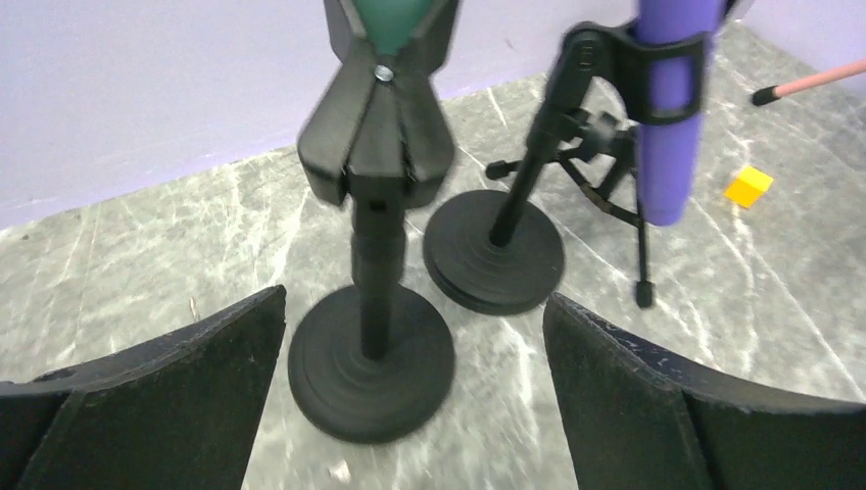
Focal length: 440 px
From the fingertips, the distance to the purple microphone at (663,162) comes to 18.4 cm.
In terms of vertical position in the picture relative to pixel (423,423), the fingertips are further up.
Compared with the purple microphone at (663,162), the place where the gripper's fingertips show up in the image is lower.
